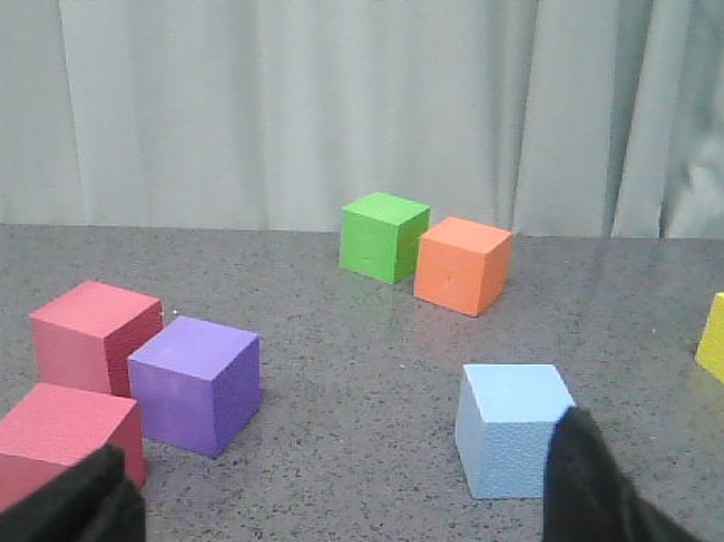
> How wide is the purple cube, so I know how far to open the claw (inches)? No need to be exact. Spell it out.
Four inches.
